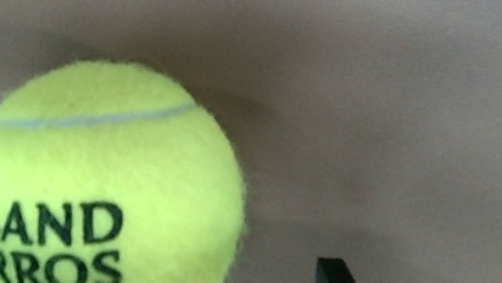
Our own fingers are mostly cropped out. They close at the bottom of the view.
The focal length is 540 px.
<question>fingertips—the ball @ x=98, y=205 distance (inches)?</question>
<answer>2.9 inches</answer>
